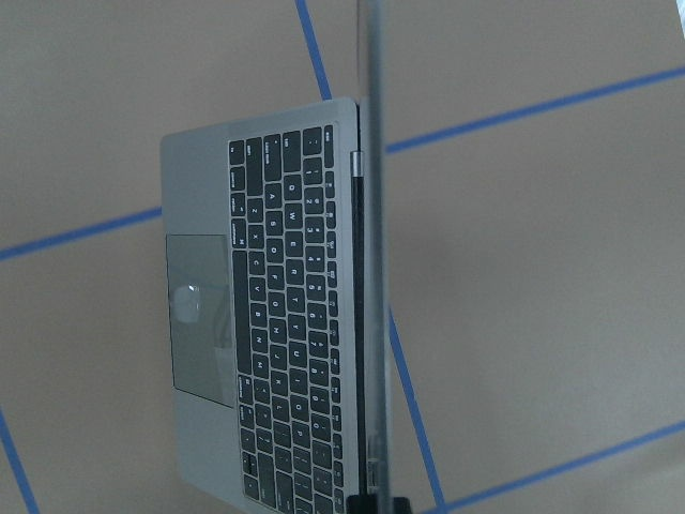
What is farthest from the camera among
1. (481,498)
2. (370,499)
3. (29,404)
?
(481,498)

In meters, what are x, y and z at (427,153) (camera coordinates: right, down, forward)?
(0.087, -0.108, 0.510)

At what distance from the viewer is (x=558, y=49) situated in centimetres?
52.4

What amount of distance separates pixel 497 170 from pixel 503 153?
0.02m

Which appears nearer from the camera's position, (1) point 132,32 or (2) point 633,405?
(1) point 132,32

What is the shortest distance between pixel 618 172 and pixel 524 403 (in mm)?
267

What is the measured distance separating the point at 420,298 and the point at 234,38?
1.047 feet

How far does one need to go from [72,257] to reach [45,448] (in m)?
0.19

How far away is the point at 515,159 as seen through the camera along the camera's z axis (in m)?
0.52

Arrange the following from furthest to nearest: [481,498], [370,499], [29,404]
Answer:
[481,498] → [29,404] → [370,499]

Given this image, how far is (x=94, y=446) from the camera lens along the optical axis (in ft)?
1.59

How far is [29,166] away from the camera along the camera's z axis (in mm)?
474

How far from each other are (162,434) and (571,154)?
51.0 cm

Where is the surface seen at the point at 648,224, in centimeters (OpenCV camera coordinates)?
(33.3, -3.8, 54.0)

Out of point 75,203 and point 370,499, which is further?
point 75,203

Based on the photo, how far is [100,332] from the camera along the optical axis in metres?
0.48

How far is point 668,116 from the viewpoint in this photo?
1.771ft

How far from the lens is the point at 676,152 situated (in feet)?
1.78

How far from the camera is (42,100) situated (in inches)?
18.71

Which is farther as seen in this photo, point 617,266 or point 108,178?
point 617,266

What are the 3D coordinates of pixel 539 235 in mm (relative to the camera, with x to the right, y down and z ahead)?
(209, -25, 525)

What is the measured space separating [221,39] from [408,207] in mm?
249

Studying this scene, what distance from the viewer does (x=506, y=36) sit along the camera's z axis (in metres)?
0.52
